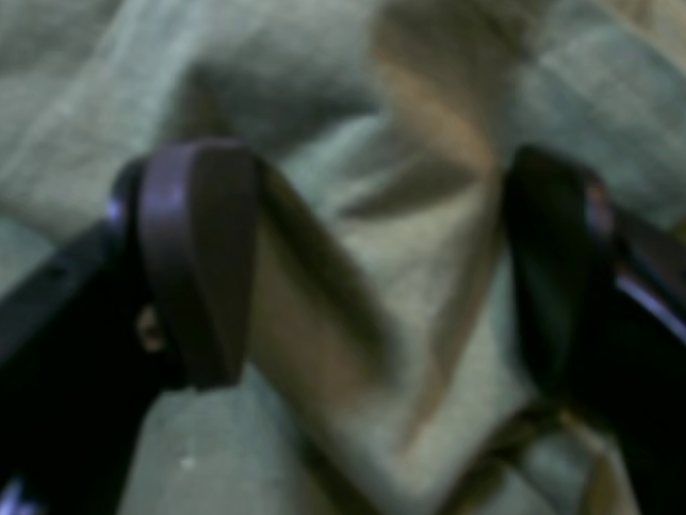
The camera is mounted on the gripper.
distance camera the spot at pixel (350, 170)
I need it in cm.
Roughly 9.7 cm from the viewpoint.
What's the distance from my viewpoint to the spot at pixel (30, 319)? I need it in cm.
I'd say 7.2 cm.
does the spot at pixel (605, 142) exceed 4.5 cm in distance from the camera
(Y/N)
Y
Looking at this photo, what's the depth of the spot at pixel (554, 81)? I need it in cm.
Looks like 9.6 cm.
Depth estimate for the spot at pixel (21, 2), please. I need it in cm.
Close to 11.5 cm.
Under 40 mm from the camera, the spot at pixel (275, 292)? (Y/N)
N
